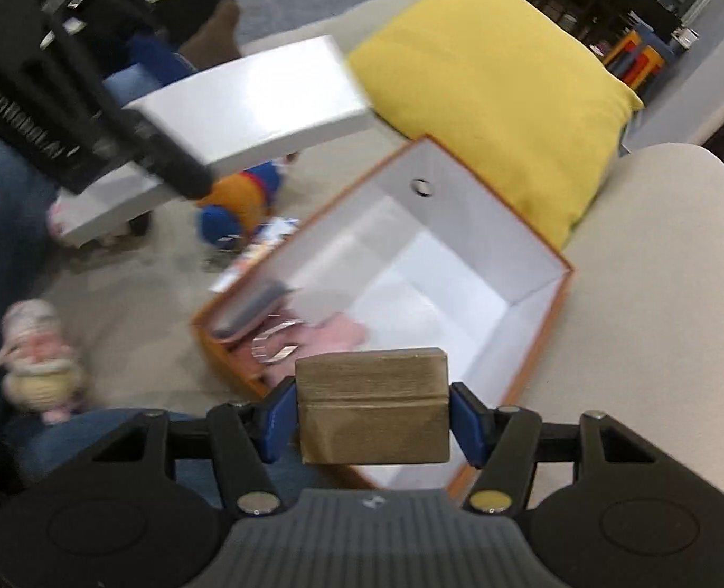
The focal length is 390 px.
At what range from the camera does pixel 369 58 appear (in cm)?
51.7

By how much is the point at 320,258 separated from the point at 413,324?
4.63 inches

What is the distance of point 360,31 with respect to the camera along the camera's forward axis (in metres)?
0.602

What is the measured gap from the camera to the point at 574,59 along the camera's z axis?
0.465m

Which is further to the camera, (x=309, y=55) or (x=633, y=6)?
(x=633, y=6)

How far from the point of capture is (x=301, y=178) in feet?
1.466

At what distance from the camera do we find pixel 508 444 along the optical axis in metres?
0.075

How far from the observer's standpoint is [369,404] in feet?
0.399

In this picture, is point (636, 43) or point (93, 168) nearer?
point (93, 168)

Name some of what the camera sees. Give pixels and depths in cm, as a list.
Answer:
- blue-and-orange soft toy [245,204]: 35.5 cm
- small gold-brown box [372,407]: 12.2 cm
- beige sofa [663,309]: 26.5 cm

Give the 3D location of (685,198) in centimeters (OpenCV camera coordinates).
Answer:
(39.5, -12.0, 35.6)

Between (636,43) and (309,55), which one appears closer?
(309,55)

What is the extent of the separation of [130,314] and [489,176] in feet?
1.450

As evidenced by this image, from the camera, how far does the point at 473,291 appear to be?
444 millimetres

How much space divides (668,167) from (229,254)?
61.0cm

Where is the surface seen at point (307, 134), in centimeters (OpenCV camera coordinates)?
(-2.3, -6.6, 15.3)

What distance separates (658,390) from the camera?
21.1cm

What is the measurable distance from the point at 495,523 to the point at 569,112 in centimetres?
56.8
